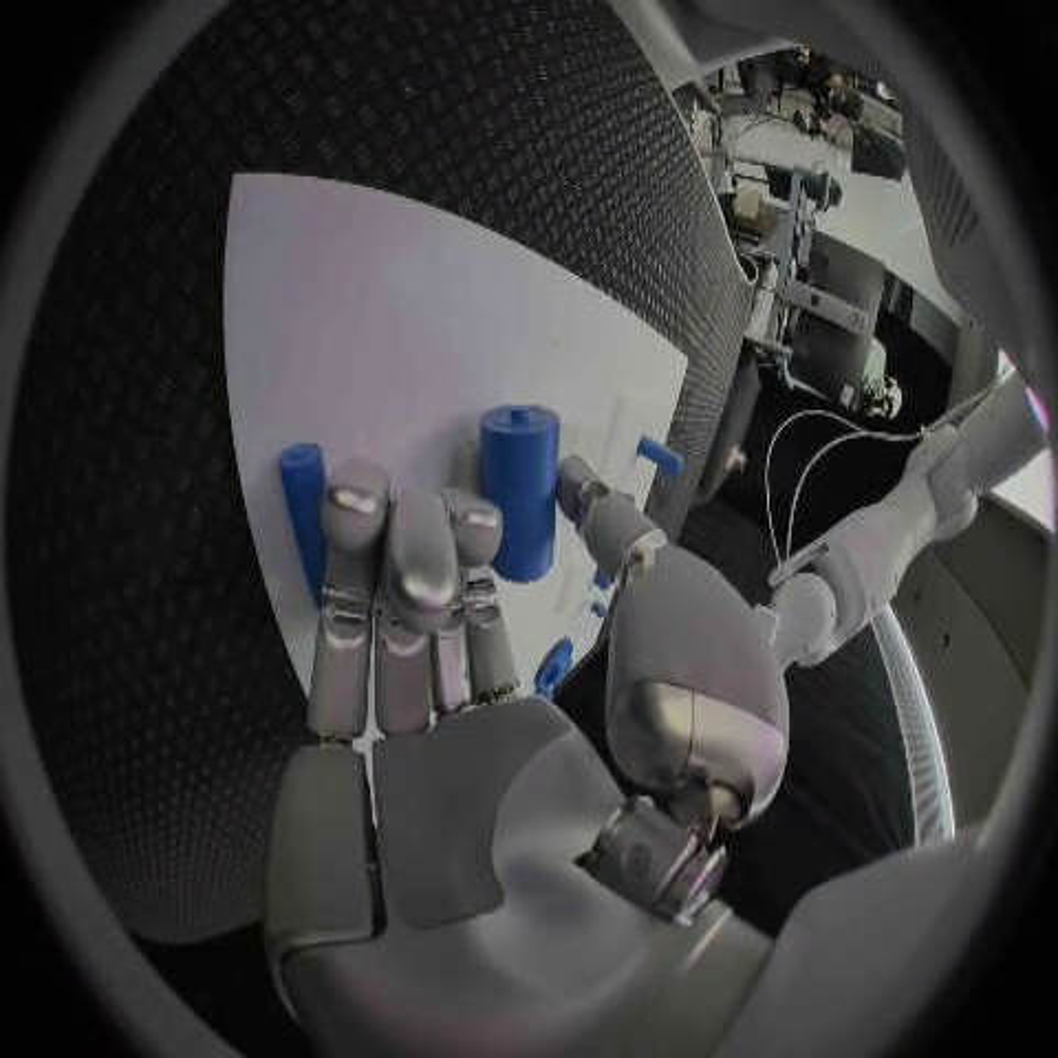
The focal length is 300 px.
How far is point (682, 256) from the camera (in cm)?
20.4
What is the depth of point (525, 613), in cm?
24.5
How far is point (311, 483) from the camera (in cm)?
7.7
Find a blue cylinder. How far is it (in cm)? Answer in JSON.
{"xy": [519, 446], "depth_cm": 11.6}
